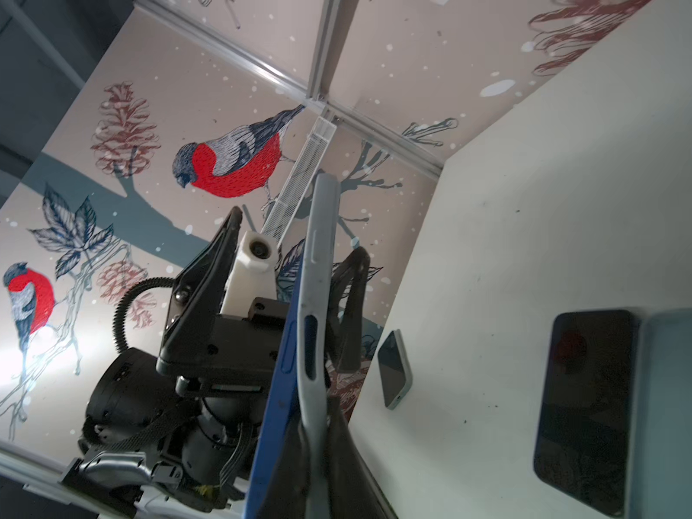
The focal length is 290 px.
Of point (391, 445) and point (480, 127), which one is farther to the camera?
point (480, 127)

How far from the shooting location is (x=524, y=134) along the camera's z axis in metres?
0.542

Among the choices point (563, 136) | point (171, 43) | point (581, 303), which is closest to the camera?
point (581, 303)

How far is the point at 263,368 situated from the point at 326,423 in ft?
0.323

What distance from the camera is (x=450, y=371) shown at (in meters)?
0.449

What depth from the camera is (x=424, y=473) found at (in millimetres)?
407

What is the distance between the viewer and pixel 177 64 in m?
0.737

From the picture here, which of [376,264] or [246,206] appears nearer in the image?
[246,206]

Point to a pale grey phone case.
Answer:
(319, 251)

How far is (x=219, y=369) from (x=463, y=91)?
28.03 inches

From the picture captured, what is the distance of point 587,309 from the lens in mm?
311

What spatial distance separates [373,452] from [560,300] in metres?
0.392

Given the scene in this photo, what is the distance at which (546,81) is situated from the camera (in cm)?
56.7

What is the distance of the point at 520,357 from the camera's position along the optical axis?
353 millimetres

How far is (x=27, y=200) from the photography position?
2.017ft

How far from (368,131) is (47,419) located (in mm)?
1007

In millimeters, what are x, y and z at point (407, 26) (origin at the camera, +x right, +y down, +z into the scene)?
(116, -425, 576)

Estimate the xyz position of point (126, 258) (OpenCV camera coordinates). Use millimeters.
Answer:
(-534, -1, 658)
